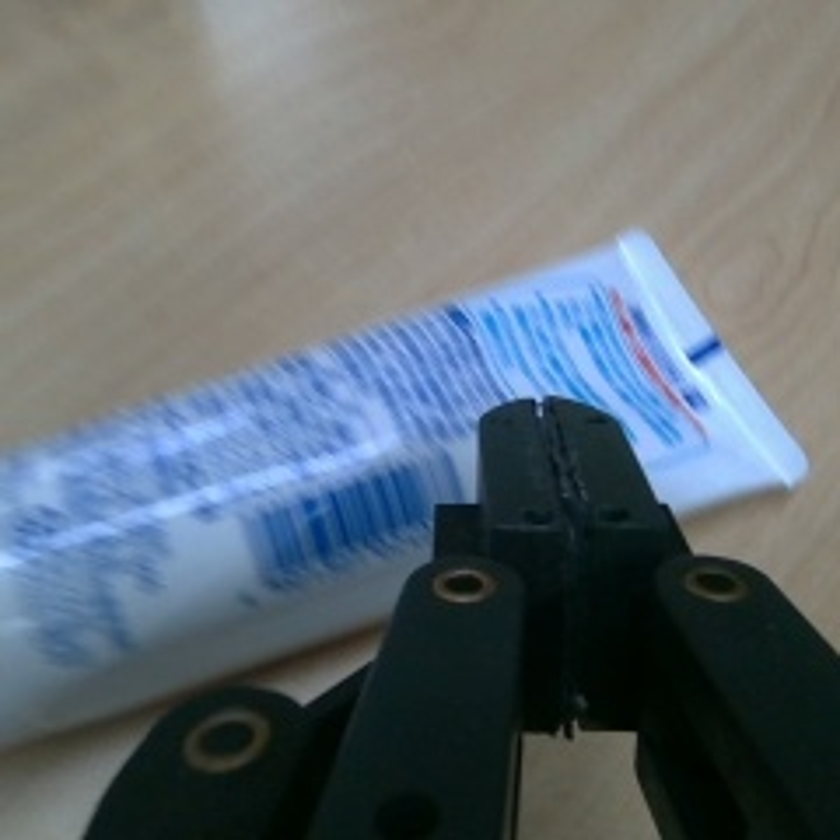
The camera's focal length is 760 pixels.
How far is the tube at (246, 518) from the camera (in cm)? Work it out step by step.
Physical size ~ 4.4 cm
Edges: (202, 387), (290, 649)
Apparent size = sqrt((290 - 202)**2 + (649 - 387)**2) = 276 px
Distance = focal length * physical size / apparent size = 760 * 4.4 / 276 = 12.1 cm
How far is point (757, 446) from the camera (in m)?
0.149
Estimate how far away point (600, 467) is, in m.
0.087
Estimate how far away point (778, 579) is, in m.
0.139
